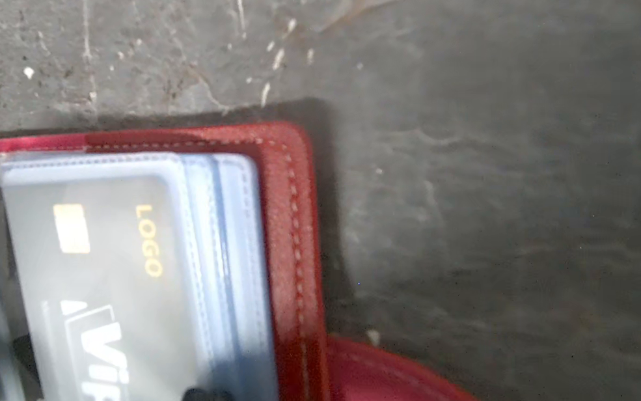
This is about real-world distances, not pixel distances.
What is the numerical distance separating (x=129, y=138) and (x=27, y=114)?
0.130ft

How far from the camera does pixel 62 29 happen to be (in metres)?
0.096

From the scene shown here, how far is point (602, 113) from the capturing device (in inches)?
2.88

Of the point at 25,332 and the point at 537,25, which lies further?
the point at 25,332

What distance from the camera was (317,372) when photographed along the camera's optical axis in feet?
0.294

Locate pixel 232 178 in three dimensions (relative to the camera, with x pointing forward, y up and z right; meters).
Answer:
(0.081, 0.004, -0.017)

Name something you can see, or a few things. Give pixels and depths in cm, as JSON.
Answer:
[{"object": "table", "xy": [490, 40], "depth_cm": 7.4}, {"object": "open card holder", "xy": [287, 229], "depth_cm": 8.4}, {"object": "credit cards", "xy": [111, 310], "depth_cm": 9.6}]

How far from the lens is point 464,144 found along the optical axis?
79 mm

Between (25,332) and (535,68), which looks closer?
(535,68)

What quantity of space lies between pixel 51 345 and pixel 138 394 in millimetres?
28

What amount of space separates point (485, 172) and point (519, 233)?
1.0cm

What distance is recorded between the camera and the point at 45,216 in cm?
9.4

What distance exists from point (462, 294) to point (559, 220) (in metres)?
0.018

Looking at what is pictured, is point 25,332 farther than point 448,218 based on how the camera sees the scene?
Yes

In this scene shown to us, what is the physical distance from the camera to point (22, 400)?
0.115 meters

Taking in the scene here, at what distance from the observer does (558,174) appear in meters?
0.076

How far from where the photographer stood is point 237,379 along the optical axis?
9.2 centimetres

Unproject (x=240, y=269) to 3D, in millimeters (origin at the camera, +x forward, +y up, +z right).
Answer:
(85, -13, -16)
